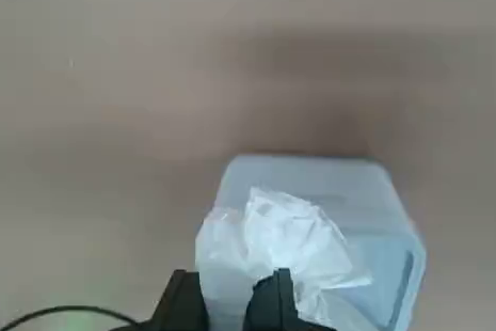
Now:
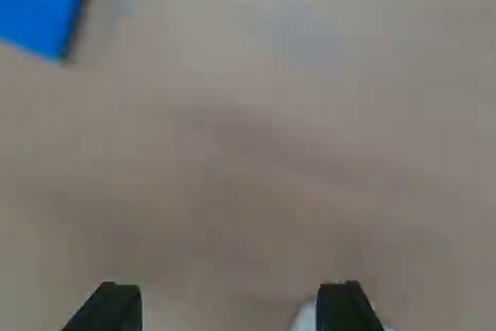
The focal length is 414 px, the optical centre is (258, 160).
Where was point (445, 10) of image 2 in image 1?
out of view
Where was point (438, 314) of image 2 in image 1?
[450, 121]
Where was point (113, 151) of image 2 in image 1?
out of view
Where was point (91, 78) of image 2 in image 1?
out of view
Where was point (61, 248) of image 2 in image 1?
out of view
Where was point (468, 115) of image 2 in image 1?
out of view
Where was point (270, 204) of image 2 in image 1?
[113, 21]
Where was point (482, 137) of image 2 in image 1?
out of view
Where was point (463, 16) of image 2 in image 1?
out of view
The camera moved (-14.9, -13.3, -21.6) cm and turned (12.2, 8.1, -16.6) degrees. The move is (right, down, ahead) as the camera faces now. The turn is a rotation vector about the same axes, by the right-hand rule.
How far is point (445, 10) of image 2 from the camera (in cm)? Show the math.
Match in image 1: out of view, so can't triangulate
Depth by eye ≈ 47.4 cm
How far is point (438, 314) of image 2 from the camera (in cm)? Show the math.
Match in image 1: (450, 121)
Lens distortion: small
With the camera's turn undone = (450, 121) rotated by (-12.2, -8.1, 16.6) degrees = (376, 255)
Parallax in x = 376 - 438 = -62 px
Pixels from centre = 376 - 258 = 118 px
Depth = (focal length * move right - pixels from centre * move ahead) / parallax = (414 * (-14.9) - 118 * (-21.6)) / (-62) = (-6168.6 - (-2548.8)) / (-62) = -3619.8 / (-62) = 58.4 cm
